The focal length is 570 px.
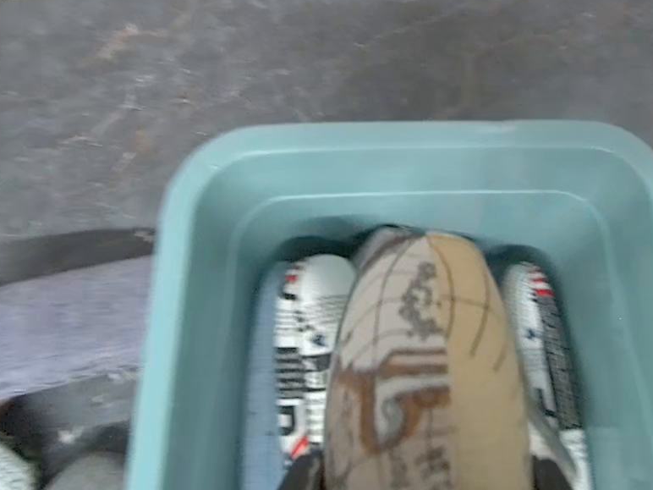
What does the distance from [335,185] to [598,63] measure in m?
0.278

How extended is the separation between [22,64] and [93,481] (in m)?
0.303

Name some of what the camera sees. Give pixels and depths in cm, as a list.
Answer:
- teal plastic tub (413, 142): 25.0 cm
- beige printed case (425, 353): 7.7 cm

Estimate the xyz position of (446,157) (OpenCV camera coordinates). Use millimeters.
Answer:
(56, -38, 256)

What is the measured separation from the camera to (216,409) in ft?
0.930

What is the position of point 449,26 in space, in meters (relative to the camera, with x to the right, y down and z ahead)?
(0.103, -0.171, 0.449)

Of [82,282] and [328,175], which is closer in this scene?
[328,175]

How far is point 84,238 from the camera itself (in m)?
0.454

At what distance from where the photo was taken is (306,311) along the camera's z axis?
0.280 meters

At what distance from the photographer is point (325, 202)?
0.308m

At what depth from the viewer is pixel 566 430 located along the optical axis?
0.318m

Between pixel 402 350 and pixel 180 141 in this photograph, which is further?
pixel 180 141

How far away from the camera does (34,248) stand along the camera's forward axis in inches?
18.00

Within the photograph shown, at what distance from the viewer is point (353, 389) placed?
3.24 inches

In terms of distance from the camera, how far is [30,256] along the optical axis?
1.498ft

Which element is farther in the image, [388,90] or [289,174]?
[388,90]

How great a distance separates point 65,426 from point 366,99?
0.952ft

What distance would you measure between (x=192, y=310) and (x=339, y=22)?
0.291 m
